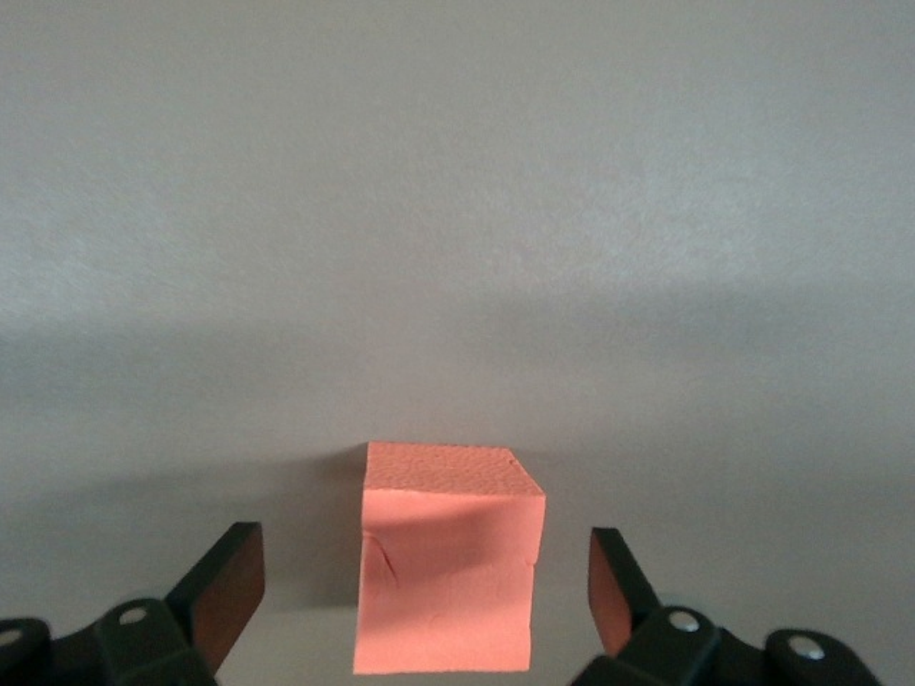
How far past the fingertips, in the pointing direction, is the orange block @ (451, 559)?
0.007m

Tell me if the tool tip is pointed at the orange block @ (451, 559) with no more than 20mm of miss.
yes

